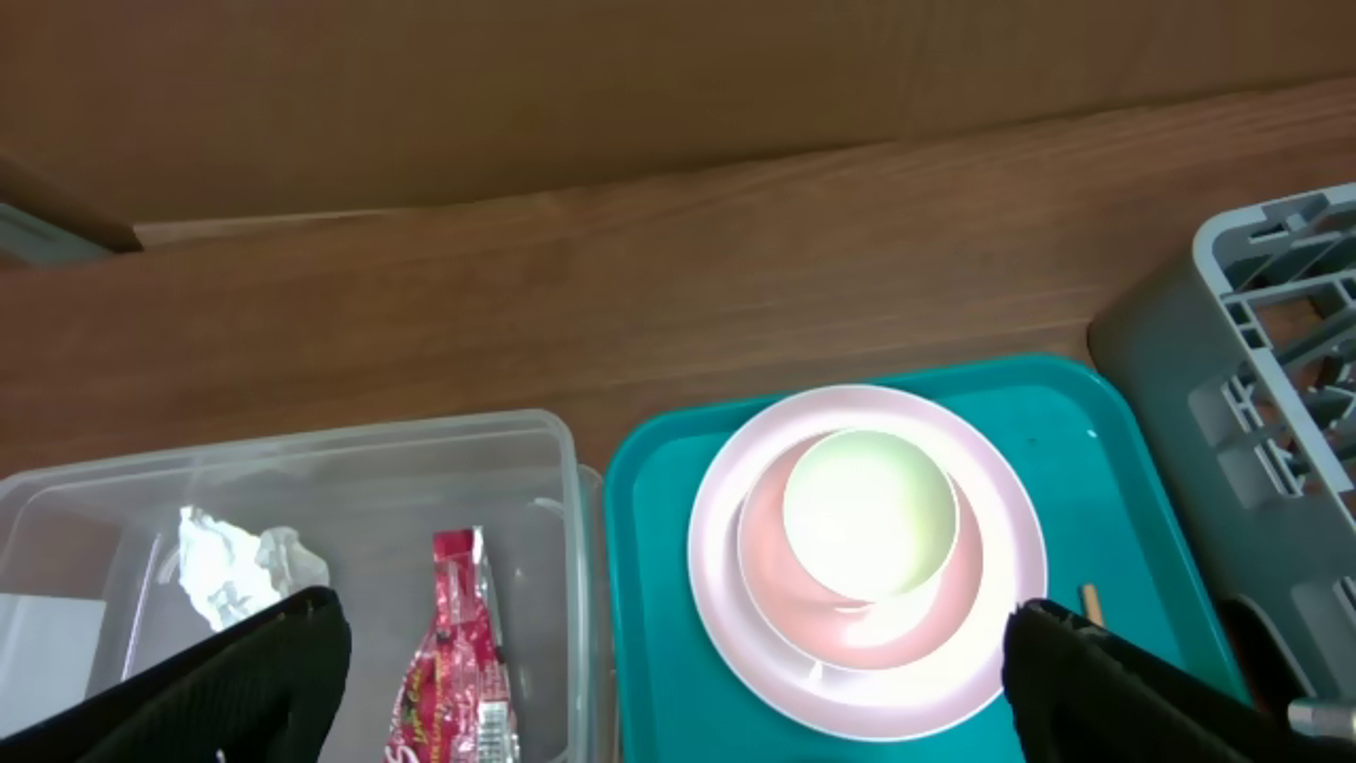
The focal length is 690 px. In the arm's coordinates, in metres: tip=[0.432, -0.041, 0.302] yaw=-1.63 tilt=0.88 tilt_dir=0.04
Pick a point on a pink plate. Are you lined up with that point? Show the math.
Pink plate: pixel (901, 702)
Going straight down, the gripper lands at: (739, 671)
Offset right in the image ≈ 0.081 m
Offset up in the image ≈ -0.014 m
Image right, in the arm's axes = (cos(yaw), sin(yaw)) = (cos(-1.63), sin(-1.63)) = (-0.059, -0.998)
Image up, in the arm's axes = (-sin(yaw), cos(yaw)) = (0.998, -0.059)
Move = offset right · image right + offset up · image up = 0.081 · (-0.059, -0.998) + (-0.014) · (0.998, -0.059) = (-0.019, -0.080) m
Goal = tip + move = (0.432, -0.041) + (-0.019, -0.080) = (0.413, -0.121) m
Length of the move = √((-0.019)² + (-0.080)²) = 0.082 m
Lined up (within 0.02 m)? 0.082 ≥ 0.02, so no
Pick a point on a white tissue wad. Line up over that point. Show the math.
White tissue wad: pixel (242, 571)
Going straight down, the gripper lands at: (739, 671)
Offset right in the image ≈ -0.259 m
Offset up in the image ≈ 0.046 m
Image right, in the arm's axes = (cos(yaw), sin(yaw)) = (cos(-1.63), sin(-1.63)) = (-0.059, -0.998)
Image up, in the arm's axes = (-sin(yaw), cos(yaw)) = (0.998, -0.059)
Move = offset right · image right + offset up · image up = -0.259 · (-0.059, -0.998) + 0.046 · (0.998, -0.059) = (0.061, 0.256) m
Goal = tip + move = (0.432, -0.041) + (0.061, 0.256) = (0.493, 0.215) m
Length of the move = √(0.061² + 0.256²) = 0.263 m
Already lined up (within 0.02 m)? 0.263 ≥ 0.02, so no
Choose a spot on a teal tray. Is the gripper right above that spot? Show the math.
Teal tray: pixel (1043, 405)
Going straight down, the gripper lands at: (739, 671)
Offset right in the image ≈ 0.182 m
Offset up in the image ≈ 0.145 m
Image right, in the arm's axes = (cos(yaw), sin(yaw)) = (cos(-1.63), sin(-1.63)) = (-0.059, -0.998)
Image up, in the arm's axes = (-sin(yaw), cos(yaw)) = (0.998, -0.059)
Move = offset right · image right + offset up · image up = 0.182 · (-0.059, -0.998) + 0.145 · (0.998, -0.059) = (0.134, -0.190) m
Goal = tip + move = (0.432, -0.041) + (0.134, -0.190) = (0.566, -0.231) m
Length of the move = √(0.134² + (-0.190)²) = 0.232 m
Lined up (within 0.02 m)? 0.232 ≥ 0.02, so no
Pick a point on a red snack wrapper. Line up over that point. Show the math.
Red snack wrapper: pixel (454, 721)
Going straight down, the gripper lands at: (739, 671)
Offset right in the image ≈ -0.149 m
Offset up in the image ≈ -0.026 m
Image right, in the arm's axes = (cos(yaw), sin(yaw)) = (cos(-1.63), sin(-1.63)) = (-0.059, -0.998)
Image up, in the arm's axes = (-sin(yaw), cos(yaw)) = (0.998, -0.059)
Move = offset right · image right + offset up · image up = -0.149 · (-0.059, -0.998) + (-0.026) · (0.998, -0.059) = (-0.017, 0.150) m
Goal = tip + move = (0.432, -0.041) + (-0.017, 0.150) = (0.415, 0.109) m
Length of the move = √((-0.017)² + 0.150²) = 0.151 m
Already lined up (within 0.02 m)? 0.151 ≥ 0.02, so no
